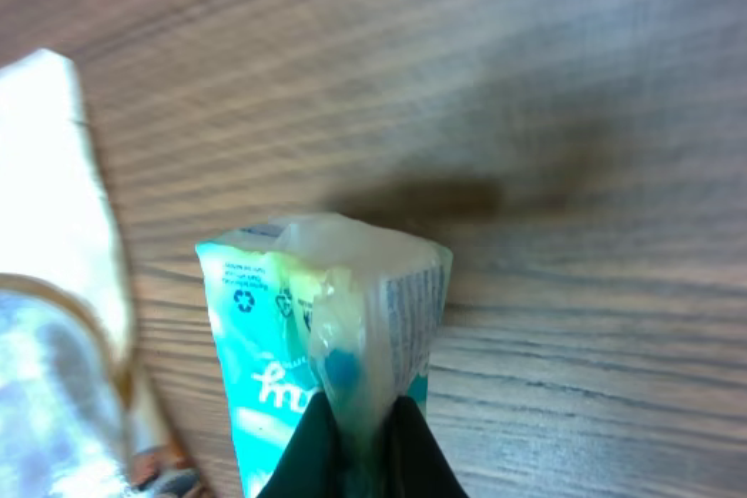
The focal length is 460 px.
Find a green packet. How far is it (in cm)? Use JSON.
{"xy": [327, 286], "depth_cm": 8.0}
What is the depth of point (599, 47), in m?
0.112
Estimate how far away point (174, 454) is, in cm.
18.9
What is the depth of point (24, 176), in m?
0.162
